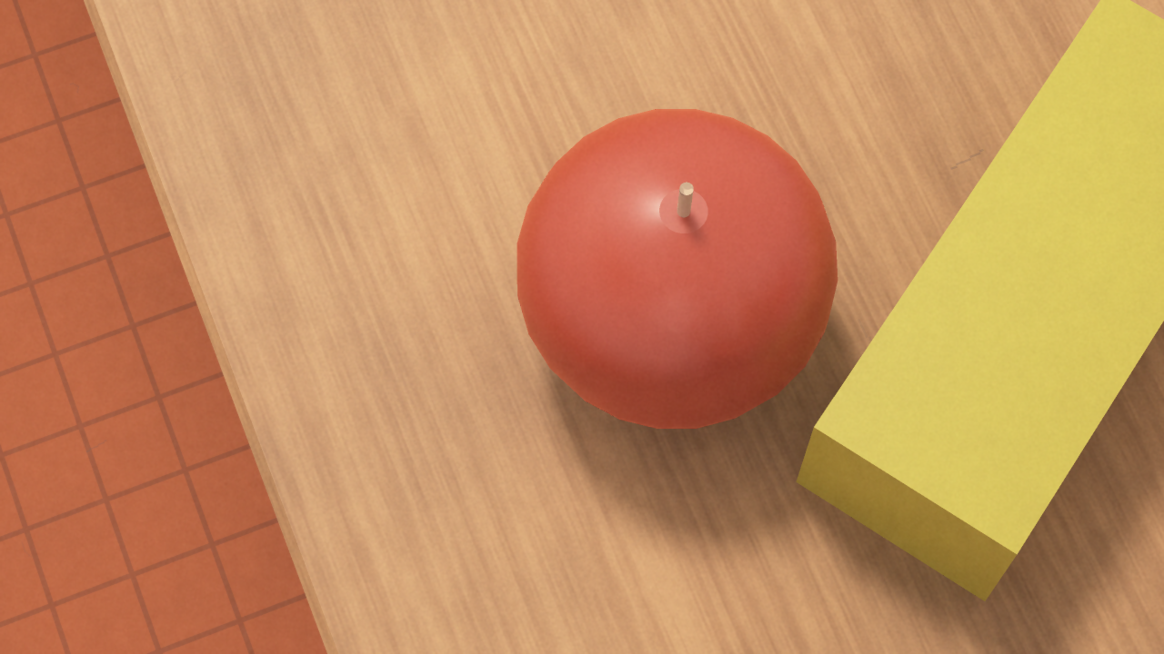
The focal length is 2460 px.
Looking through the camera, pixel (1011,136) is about 477 mm away.
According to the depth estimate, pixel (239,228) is 506 mm from the camera.
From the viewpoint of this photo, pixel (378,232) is 507 mm away.
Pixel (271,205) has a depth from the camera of 508 mm.
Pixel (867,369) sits 460 mm from the camera.
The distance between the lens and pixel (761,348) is 452 mm.
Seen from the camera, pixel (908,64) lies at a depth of 521 mm.
